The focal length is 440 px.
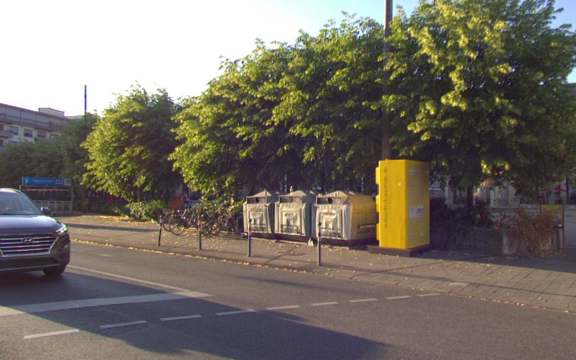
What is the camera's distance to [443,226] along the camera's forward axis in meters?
12.8

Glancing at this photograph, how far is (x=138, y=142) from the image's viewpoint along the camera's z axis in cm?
2578

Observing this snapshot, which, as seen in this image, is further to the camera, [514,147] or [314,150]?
[314,150]

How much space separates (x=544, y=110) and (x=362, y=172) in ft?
16.9

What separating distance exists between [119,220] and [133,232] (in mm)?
10219

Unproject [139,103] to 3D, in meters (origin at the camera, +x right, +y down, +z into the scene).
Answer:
(-8.86, -4.43, 26.48)

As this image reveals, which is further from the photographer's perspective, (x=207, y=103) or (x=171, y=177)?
(x=171, y=177)

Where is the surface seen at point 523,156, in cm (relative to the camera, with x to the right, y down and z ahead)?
(570, -55, 1076)

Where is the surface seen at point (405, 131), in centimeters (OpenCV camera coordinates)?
(340, -137, 1291)

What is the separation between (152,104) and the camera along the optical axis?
28442 millimetres

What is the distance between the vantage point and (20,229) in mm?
7625

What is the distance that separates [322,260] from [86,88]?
34055 millimetres

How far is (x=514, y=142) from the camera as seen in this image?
34.7ft

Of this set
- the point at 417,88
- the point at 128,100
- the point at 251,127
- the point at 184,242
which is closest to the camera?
the point at 417,88

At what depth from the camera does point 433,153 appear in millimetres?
12304

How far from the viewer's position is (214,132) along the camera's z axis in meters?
18.1

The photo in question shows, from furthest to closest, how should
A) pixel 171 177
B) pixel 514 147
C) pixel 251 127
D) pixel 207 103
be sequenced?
pixel 171 177 → pixel 207 103 → pixel 251 127 → pixel 514 147

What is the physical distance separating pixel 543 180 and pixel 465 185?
3.37 metres

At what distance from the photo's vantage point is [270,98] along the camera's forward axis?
15205 mm

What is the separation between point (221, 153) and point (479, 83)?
1011 centimetres

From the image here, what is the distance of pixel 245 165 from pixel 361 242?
666 cm

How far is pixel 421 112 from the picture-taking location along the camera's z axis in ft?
40.8

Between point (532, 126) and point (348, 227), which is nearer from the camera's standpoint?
point (532, 126)
